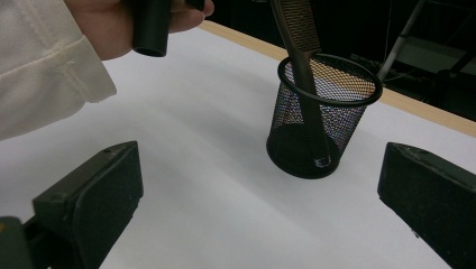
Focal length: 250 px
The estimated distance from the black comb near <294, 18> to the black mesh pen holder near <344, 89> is 8.3 centimeters.
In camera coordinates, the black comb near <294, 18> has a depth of 22.0 centimeters.
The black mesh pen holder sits 24.1 centimeters from the camera.
